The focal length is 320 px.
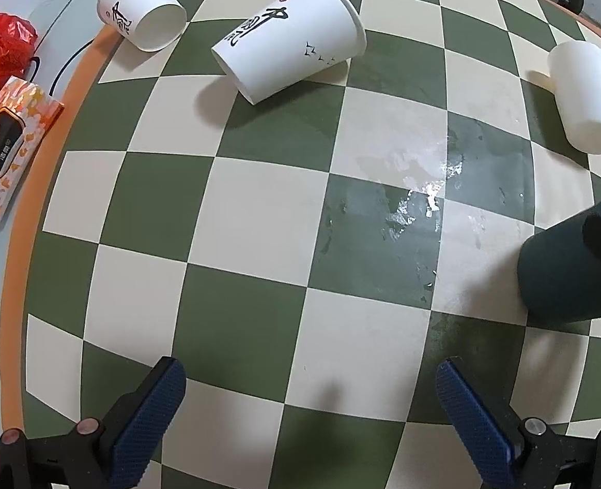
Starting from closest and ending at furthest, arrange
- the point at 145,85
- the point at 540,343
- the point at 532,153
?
the point at 540,343 < the point at 532,153 < the point at 145,85

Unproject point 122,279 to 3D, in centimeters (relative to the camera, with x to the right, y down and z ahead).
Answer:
(-12.5, 2.3, 19.8)

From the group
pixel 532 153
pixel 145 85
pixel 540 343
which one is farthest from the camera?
pixel 145 85

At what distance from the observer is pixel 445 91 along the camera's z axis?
21.3 cm

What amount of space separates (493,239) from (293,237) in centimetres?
13.6

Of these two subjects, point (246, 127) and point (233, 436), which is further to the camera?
point (246, 127)

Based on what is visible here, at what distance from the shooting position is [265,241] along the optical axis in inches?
7.77

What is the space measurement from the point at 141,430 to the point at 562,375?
27.0cm

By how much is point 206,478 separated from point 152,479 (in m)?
0.05

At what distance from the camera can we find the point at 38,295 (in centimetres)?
20.0

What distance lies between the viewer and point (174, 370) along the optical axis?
0.330 feet

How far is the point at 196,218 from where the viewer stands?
0.20m

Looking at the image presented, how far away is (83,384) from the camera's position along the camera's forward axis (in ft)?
0.61

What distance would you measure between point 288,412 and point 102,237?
18.1 centimetres

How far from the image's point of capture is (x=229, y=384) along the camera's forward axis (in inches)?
7.16

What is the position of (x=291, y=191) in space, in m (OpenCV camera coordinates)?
(-0.006, -0.034, 0.202)

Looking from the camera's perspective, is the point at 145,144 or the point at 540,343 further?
the point at 145,144

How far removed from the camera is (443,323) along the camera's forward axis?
18.2 centimetres

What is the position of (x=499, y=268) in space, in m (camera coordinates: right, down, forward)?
(0.135, 0.014, 0.186)

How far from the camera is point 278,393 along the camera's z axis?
0.18 meters

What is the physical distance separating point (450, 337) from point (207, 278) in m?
0.16

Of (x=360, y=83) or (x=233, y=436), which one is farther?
(x=360, y=83)

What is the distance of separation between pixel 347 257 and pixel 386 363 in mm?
70
